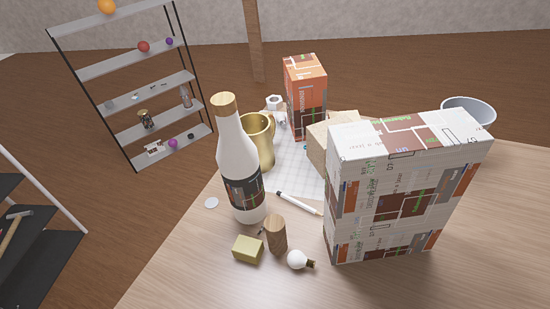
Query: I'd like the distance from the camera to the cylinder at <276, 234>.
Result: 40.2 centimeters
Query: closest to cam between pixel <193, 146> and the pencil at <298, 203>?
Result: the pencil at <298, 203>
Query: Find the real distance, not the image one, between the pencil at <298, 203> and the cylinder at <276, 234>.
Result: 11.0 centimeters
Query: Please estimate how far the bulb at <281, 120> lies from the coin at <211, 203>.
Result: 24.6 centimeters
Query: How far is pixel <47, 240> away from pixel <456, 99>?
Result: 202.1 centimeters
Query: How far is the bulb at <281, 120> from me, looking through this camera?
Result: 65.6 centimeters
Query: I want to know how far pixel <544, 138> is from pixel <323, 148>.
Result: 212.7 centimeters
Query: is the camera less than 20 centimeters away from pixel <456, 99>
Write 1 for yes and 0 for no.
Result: 0
